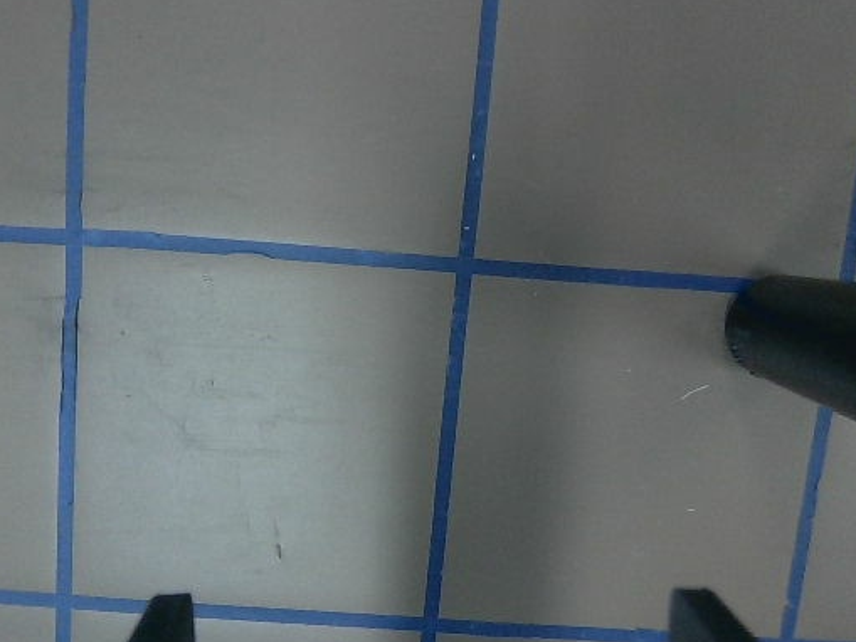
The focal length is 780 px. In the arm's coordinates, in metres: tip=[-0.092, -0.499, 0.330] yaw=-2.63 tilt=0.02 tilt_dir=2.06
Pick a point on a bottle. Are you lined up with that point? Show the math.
Bottle: pixel (816, 353)
Where the gripper would land: (386, 354)
Error right in the image ≈ 0.211 m
Error up in the image ≈ 0.014 m
Image right, in the arm's axes = (cos(yaw), sin(yaw)) = (cos(-2.63), sin(-2.63)) = (-0.872, -0.490)
Image up, in the arm's axes = (-sin(yaw), cos(yaw)) = (0.490, -0.872)
Move = error right × image right + error up × image up = 0.211 × (-0.872, -0.490) + 0.014 × (0.490, -0.872) = (-0.177, -0.116) m
New position = tip + move = (-0.092, -0.499) + (-0.177, -0.116) = (-0.269, -0.615) m
Distance to move = √((-0.177)² + (-0.116)²) = 0.212 m
Lined up (within 0.02 m)? 0.212 ≥ 0.02, so no
